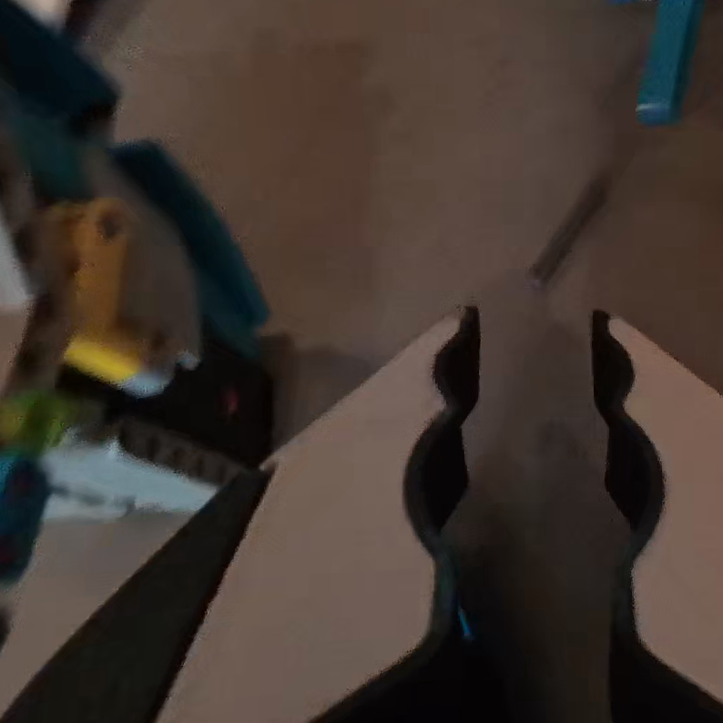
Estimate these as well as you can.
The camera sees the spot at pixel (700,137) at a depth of 7.1 inches.
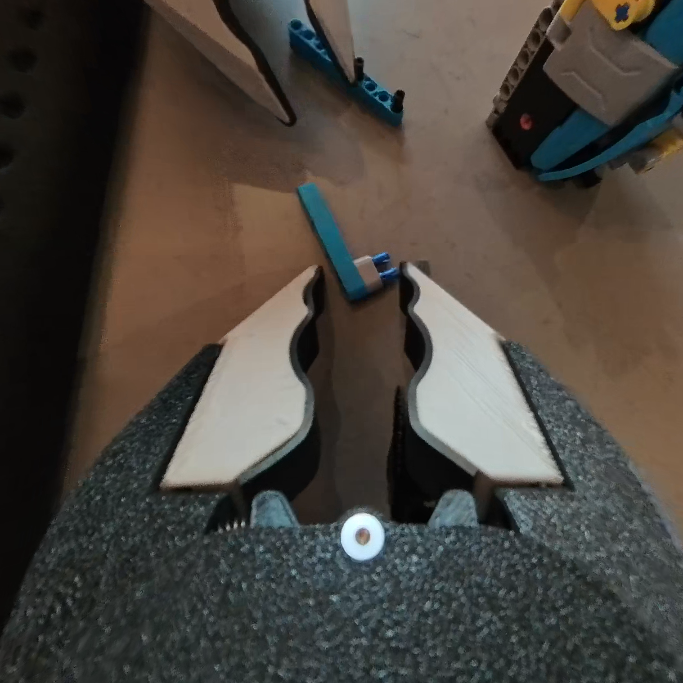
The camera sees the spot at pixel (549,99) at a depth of 5.0 inches.
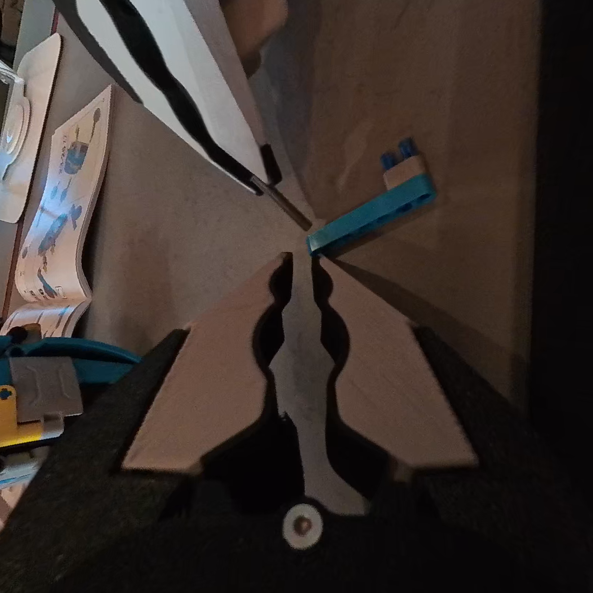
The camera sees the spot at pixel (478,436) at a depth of 2.7 inches.
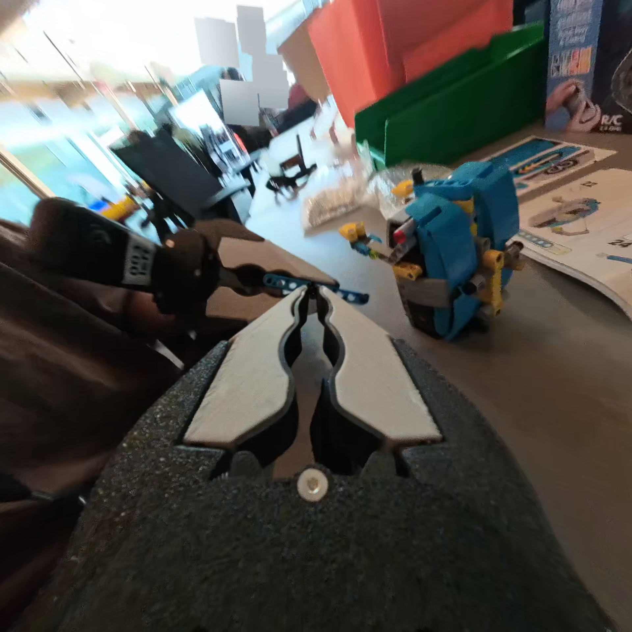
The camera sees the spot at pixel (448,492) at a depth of 2.1 inches.
